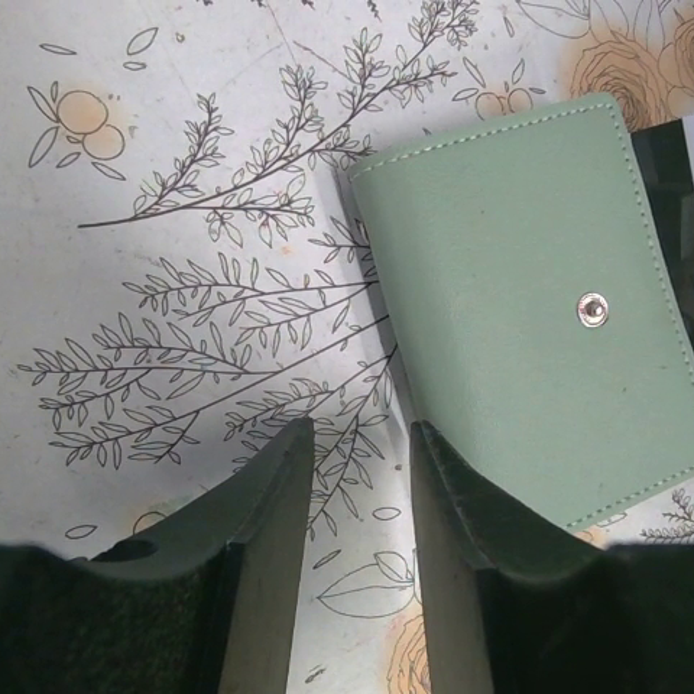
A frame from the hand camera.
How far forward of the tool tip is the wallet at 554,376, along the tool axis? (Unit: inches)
Looks like 0.5 inches.

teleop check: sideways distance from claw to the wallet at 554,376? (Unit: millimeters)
Close to 47 millimeters to the right.

